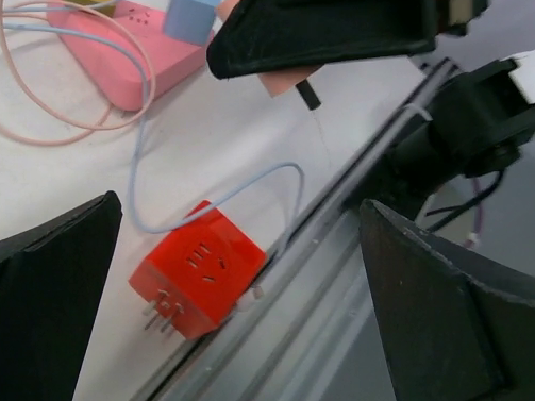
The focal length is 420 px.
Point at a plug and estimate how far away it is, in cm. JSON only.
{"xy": [194, 279], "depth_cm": 24.9}
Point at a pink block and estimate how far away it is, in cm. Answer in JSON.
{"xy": [177, 59], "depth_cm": 35.4}
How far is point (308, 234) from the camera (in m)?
0.374
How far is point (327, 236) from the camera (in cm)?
38.1
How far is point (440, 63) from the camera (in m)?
0.663
